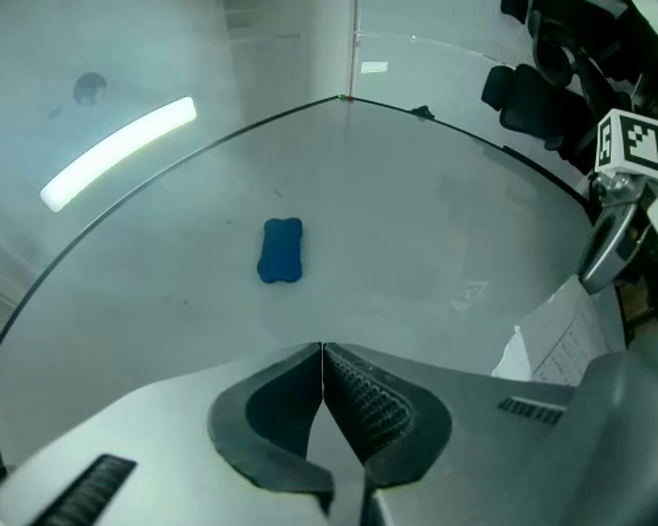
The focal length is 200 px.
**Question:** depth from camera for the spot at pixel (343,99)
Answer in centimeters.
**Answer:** 57.2 cm

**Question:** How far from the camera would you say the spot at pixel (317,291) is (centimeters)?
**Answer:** 18.4 cm

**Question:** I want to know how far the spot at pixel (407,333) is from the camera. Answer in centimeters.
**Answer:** 16.5 cm

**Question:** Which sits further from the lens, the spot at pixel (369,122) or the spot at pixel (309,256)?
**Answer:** the spot at pixel (369,122)

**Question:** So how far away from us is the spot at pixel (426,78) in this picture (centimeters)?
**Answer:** 93.2 cm

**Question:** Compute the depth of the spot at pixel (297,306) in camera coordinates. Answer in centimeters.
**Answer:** 17.6 cm

